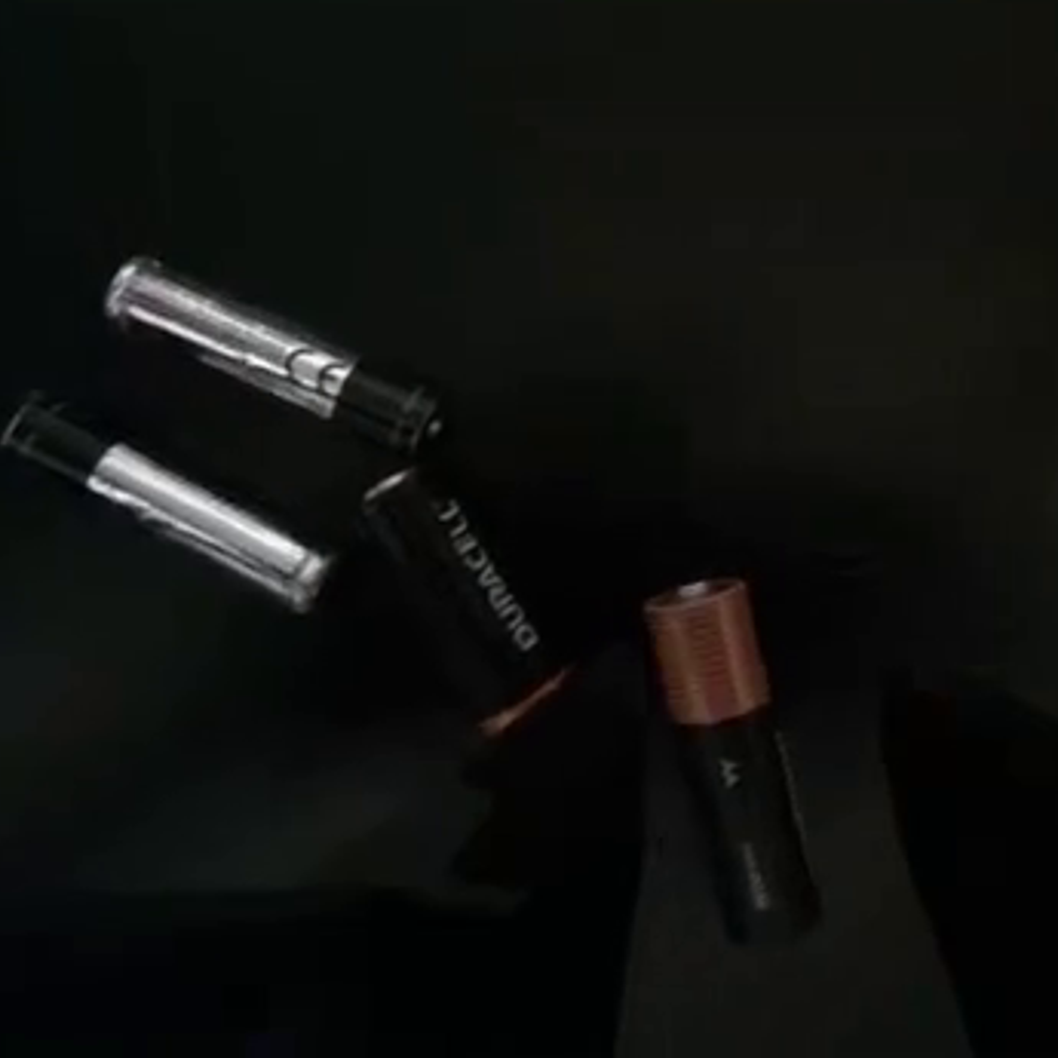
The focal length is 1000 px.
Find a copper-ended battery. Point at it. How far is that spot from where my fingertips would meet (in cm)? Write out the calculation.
Where the fingertips would meet: pixel (761, 688), depth ≈ 11.0 cm
Copper-ended battery: pixel (700, 627), depth ≈ 12.2 cm
Ahead = object depth - fingertip depth = 12.2 - 11.0 = 1.2 cm
Right of the fingertips ≈ -0.6 cm
Down from the fingertips ≈ -0.5 cm
Total distance = sqrt(ahead^2 + right^2 + down^2) = sqrt(1.2^2 + (-0.6)^2 + (-0.5)^2) = 1.4 cm
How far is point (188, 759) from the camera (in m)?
0.133
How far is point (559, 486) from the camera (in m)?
0.135
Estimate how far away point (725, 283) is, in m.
0.135
